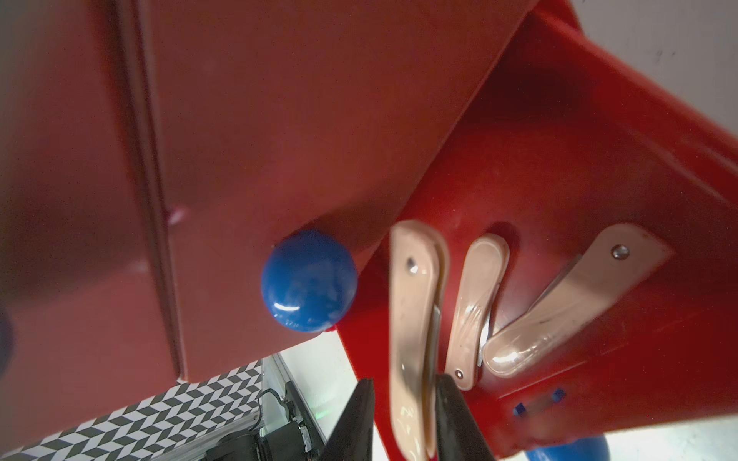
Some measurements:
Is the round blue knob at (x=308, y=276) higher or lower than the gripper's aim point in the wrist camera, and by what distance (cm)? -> 4.3 centimetres up
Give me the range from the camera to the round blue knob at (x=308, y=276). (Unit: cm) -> Approximately 7.7 centimetres
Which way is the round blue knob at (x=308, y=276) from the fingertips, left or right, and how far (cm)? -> 2.6 centimetres left
